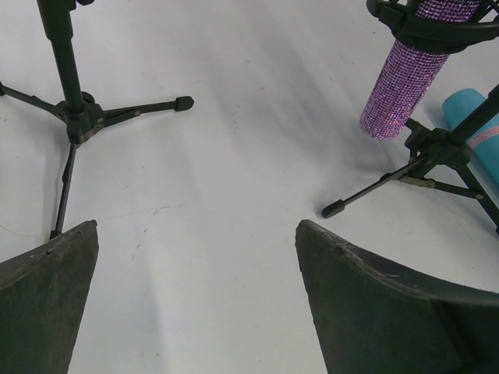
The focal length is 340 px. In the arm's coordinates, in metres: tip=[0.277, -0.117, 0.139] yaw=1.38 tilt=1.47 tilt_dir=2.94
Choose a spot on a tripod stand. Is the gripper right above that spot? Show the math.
Tripod stand: pixel (86, 118)
Spot straight below the gripper: (175, 308)
Offset right in the picture ≈ -0.090 m
Offset up in the picture ≈ 0.153 m
Picture right, in the arm's axes = (cos(yaw), sin(yaw)) = (cos(1.38), sin(1.38)) = (0.190, 0.982)
Picture up, in the arm's axes = (-sin(yaw), cos(yaw)) = (-0.982, 0.190)
Move = offset right × picture right + offset up × picture up = -0.090 × (0.190, 0.982) + 0.153 × (-0.982, 0.190) = (-0.167, -0.059) m
New position = tip + move = (0.277, -0.117) + (-0.167, -0.059) = (0.110, -0.176) m
Length of the move = √((-0.167)² + (-0.059)²) = 0.177 m
Lined up (within 0.02 m)? 0.177 ≥ 0.02, so no
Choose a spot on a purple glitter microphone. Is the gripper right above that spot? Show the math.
Purple glitter microphone: pixel (412, 66)
Spot straight below the gripper: (175, 308)
Offset right in the picture ≈ 0.161 m
Offset up in the picture ≈ 0.145 m
Picture right, in the arm's axes = (cos(yaw), sin(yaw)) = (cos(1.38), sin(1.38)) = (0.190, 0.982)
Picture up, in the arm's axes = (-sin(yaw), cos(yaw)) = (-0.982, 0.190)
Move = offset right × picture right + offset up × picture up = 0.161 × (0.190, 0.982) + 0.145 × (-0.982, 0.190) = (-0.112, 0.186) m
New position = tip + move = (0.277, -0.117) + (-0.112, 0.186) = (0.165, 0.069) m
Length of the move = √((-0.112)² + 0.186²) = 0.217 m
Lined up (within 0.02 m)? 0.217 ≥ 0.02, so no
